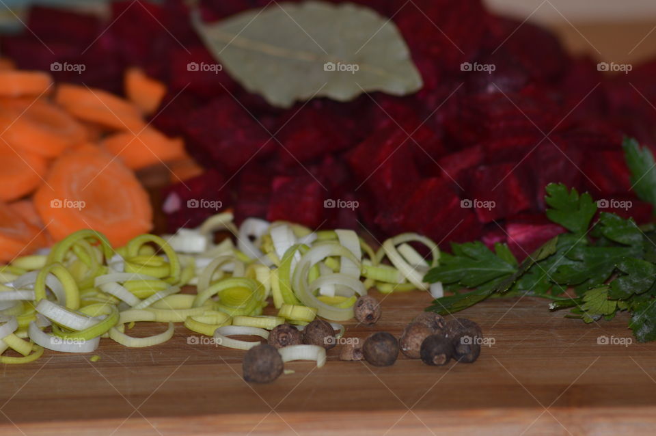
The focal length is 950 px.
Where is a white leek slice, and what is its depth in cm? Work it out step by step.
Location: (305, 287)
Edges: (317, 243), (323, 317)
Size in the image = √((323 - 317)² + (317 - 243)²) = 74 px
Real size ≈ 1.3 cm
Distance from the camera = focal length · real size / size in the image = 950 · 1.3 / 74 = 16.7 cm
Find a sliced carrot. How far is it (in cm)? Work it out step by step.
Location: (93, 197)
Edges: (44, 184), (152, 214)
Size in the image = √((152 - 44)² + (214 - 184)²) = 112 px
Real size ≈ 2.1 cm
Distance from the camera = focal length · real size / size in the image = 950 · 2.1 / 112 = 17.8 cm
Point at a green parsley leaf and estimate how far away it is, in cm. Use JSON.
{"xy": [569, 208], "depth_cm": 16.3}
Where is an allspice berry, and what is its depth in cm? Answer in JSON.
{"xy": [465, 339], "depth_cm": 14.6}
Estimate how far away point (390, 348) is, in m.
0.143
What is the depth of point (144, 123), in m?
0.201
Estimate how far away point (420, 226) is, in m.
0.172
